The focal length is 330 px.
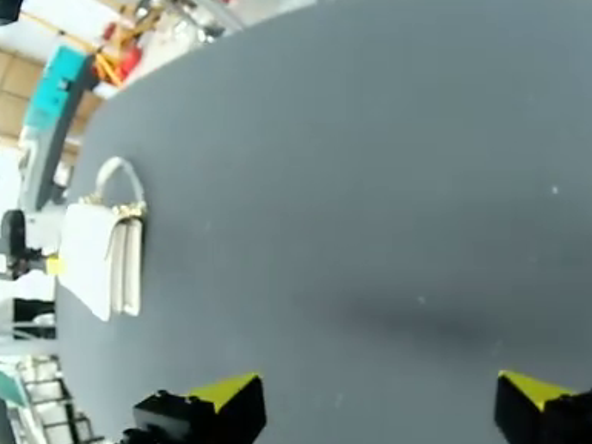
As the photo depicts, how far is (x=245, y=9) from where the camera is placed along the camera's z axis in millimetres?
1763

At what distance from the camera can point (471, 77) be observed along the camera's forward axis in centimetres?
22.5

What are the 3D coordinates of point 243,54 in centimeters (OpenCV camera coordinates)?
(-8.1, -22.0, 39.1)

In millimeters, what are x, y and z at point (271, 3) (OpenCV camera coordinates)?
(-231, -1281, 1622)

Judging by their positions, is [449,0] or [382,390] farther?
[449,0]

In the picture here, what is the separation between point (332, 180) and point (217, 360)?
8.32 inches

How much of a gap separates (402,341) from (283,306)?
0.350ft

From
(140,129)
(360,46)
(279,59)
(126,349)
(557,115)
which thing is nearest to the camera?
(557,115)

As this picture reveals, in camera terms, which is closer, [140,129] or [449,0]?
[449,0]

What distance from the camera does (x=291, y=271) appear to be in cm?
27.8

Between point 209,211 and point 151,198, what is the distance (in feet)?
0.454

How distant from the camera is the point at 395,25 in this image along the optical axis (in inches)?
10.90

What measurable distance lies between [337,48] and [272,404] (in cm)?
35.4

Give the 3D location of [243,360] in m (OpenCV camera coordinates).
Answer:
(-0.055, 0.129, 0.291)

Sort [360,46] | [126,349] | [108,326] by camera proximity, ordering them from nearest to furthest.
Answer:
[360,46], [126,349], [108,326]

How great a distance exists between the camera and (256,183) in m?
0.321

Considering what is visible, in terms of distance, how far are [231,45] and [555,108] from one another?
0.408m

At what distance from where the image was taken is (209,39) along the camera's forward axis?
6.253 ft

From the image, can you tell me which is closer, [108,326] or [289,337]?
[289,337]

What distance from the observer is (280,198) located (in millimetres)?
300

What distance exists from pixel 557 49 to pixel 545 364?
0.865 ft

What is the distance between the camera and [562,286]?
16.0 cm

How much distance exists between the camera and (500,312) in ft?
0.594
